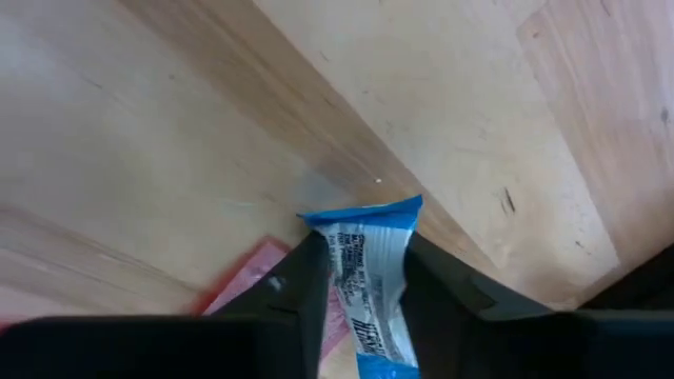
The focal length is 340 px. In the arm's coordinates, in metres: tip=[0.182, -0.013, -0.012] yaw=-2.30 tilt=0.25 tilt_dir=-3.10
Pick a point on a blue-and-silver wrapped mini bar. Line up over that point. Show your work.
Blue-and-silver wrapped mini bar: at (371, 284)
Where the gripper would land: (368, 244)
Error right in the picture ≈ -0.003 m
Error up in the picture ≈ -0.001 m
Picture right, in the arm's axes = (cos(yaw), sin(yaw)) = (cos(-2.30), sin(-2.30)) = (-0.666, -0.746)
Picture up, in the arm's axes = (-sin(yaw), cos(yaw)) = (0.746, -0.666)
Move = error right · picture right + error up · picture up = -0.003 · (-0.666, -0.746) + (-0.001) · (0.746, -0.666) = (0.001, 0.003) m
Target = tip + move = (0.182, -0.013) + (0.001, 0.003) = (0.183, -0.010) m
Length of the move = √(0.001² + 0.003²) = 0.003 m
Lined up before moving (within 0.02 m)? 0.003 < 0.02, so yes
